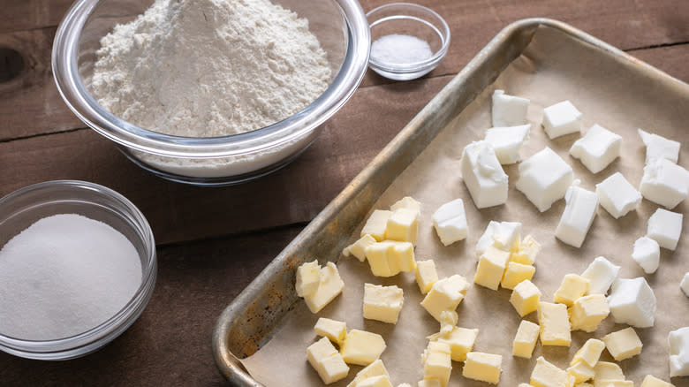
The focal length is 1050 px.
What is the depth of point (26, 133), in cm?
50.9
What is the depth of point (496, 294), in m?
0.451
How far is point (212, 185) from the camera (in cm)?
48.5
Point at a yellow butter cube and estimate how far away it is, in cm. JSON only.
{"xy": [445, 295], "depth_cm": 43.4}
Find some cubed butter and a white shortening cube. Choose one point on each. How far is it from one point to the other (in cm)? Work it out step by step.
Cubed butter: at (554, 324), depth ≈ 43.5 cm
White shortening cube: at (483, 175), depth ≈ 47.2 cm
Gap across the image ≈ 6.7 cm
Depth gap = 47.2 − 43.5 = 3.7 cm
Straight-line distance = √(gap across the image² + depth gap²) = √(6.7² + 3.7²) = 7.7 cm
